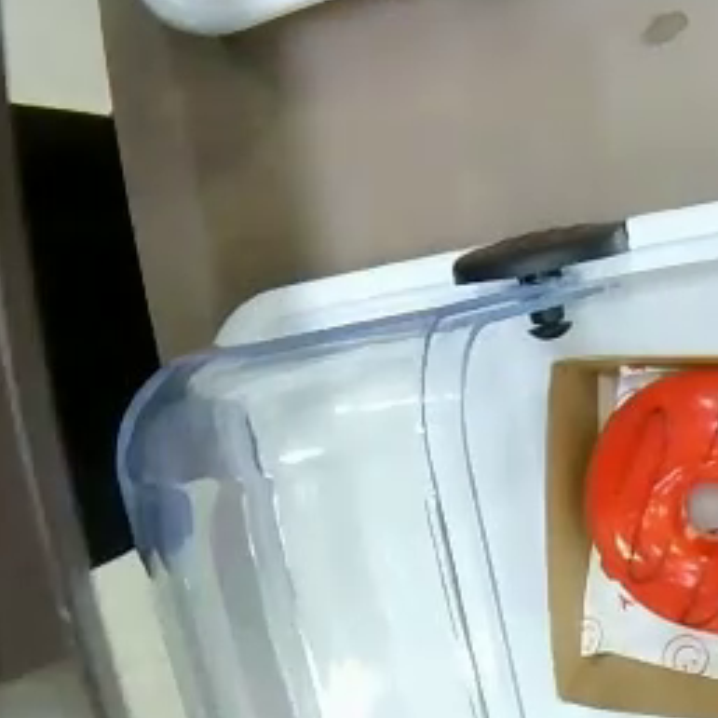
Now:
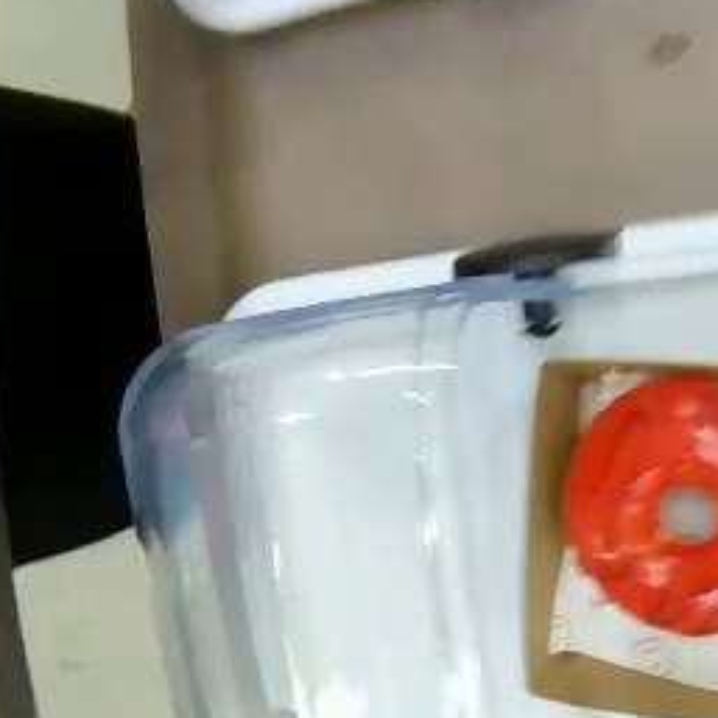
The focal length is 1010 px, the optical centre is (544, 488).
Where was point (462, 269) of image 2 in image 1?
[464, 272]
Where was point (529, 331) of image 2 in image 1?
[538, 331]
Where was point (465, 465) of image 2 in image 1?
[481, 470]
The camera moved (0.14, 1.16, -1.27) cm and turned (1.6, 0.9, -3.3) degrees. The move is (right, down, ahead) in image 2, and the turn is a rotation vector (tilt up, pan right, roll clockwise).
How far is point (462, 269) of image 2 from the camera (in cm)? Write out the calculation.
Match in image 1: (464, 272)
Lens distortion: small
Corrected for the turn = (464, 272) rotated by (-1.6, -0.9, 3.3) degrees = (460, 296)
Parallax in y = 296 - 269 = 27 px
Pixels from centre = 296 - 488 = -192 px
Depth = (focal length * move down - pixels from centre * move ahead) / parallax = (1010 * 1.16 - (-192) * (-1.27)) / 27 = (1171.6 - 243.84) / 27 = 927.76 / 27 = 34.4 cm
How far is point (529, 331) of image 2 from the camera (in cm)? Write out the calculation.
Match in image 1: (538, 331)
Lens distortion: small
Corrected for the turn = (538, 331) rotated by (-1.6, -0.9, 3.3) degrees = (530, 359)
Parallax in y = 359 - 331 = 28 px
Pixels from centre = 359 - 488 = -129 px
Depth = (focal length * move down - pixels from centre * move ahead) / parallax = (1010 * 1.16 - (-129) * (-1.27)) / 28 = (1171.6 - 163.83) / 28 = 1007.77 / 28 = 36.0 cm
